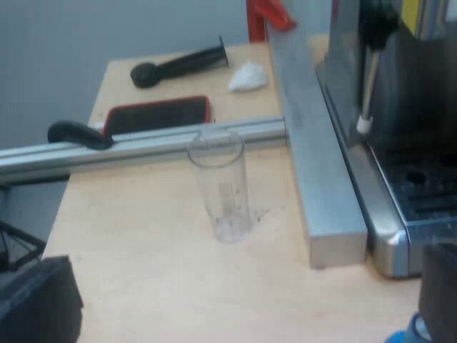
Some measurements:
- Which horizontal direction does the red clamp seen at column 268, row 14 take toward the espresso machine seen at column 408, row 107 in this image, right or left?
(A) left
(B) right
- B
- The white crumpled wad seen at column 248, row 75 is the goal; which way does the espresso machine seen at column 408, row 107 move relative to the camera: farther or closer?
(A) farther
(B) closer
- A
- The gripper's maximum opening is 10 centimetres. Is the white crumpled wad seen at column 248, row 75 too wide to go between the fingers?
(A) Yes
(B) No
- B
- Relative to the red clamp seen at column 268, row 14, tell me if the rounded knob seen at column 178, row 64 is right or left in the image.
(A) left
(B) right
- A
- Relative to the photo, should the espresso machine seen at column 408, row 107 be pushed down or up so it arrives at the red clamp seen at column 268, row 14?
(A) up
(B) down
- A
